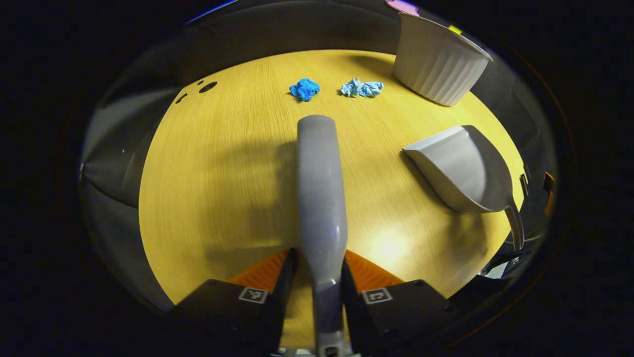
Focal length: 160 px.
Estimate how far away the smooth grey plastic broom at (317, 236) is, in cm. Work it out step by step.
True span ≈ 3.5 cm
Edge pixels: (299, 237), (347, 235)
Span in pixels = √((347 − 299)² + (237 − 235)²) = 48 px
Distance = focal length × true span / span in pixels = 160 × 3.5 / 48 = 11.7 cm
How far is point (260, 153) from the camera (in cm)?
18.8
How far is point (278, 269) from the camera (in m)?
0.100
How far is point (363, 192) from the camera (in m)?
0.170
